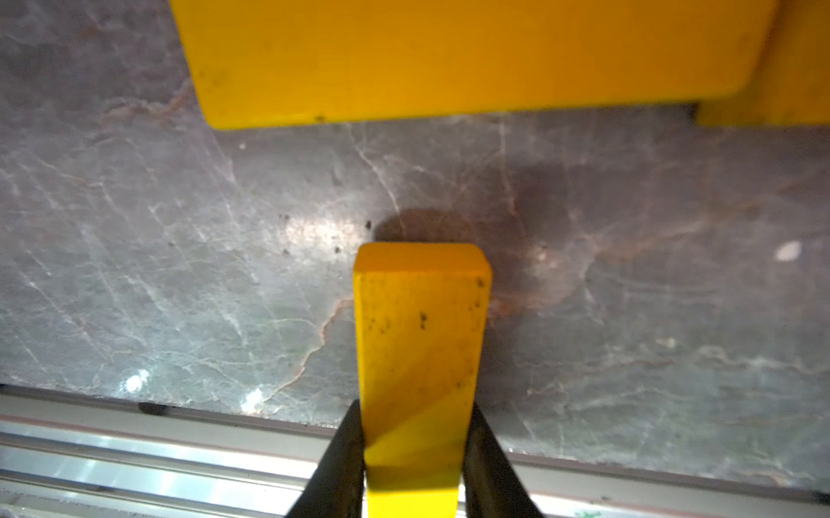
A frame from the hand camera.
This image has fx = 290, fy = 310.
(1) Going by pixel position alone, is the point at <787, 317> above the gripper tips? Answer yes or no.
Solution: yes
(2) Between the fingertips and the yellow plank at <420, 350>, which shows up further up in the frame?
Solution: the yellow plank at <420, 350>
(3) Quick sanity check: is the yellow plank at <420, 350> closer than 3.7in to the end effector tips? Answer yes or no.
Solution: yes
